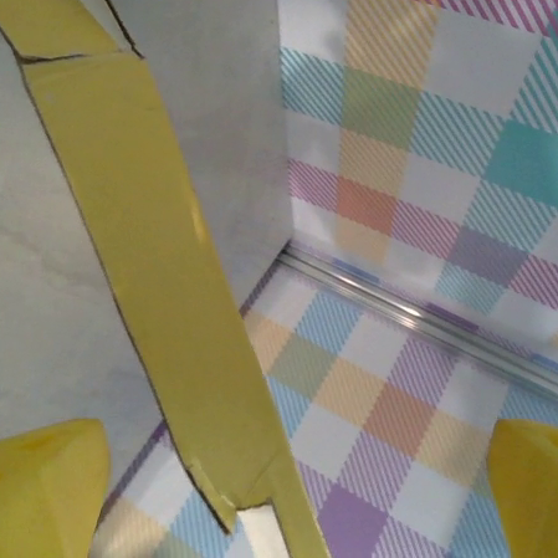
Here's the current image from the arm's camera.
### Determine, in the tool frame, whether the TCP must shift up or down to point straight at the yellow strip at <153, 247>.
Up.

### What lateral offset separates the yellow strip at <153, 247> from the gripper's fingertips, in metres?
Left: 0.026 m.

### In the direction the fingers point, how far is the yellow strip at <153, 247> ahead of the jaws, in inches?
0.4 in.

